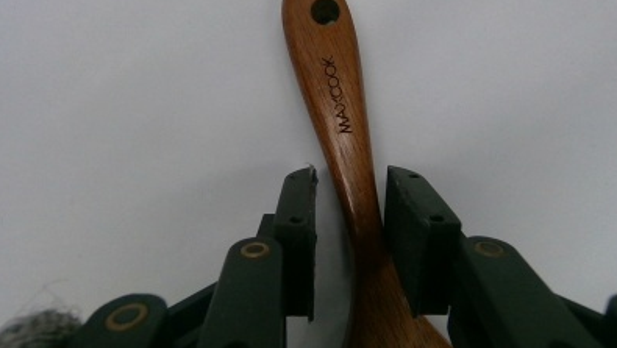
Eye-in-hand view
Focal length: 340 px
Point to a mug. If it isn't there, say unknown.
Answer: unknown
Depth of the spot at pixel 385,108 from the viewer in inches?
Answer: 4.6 inches
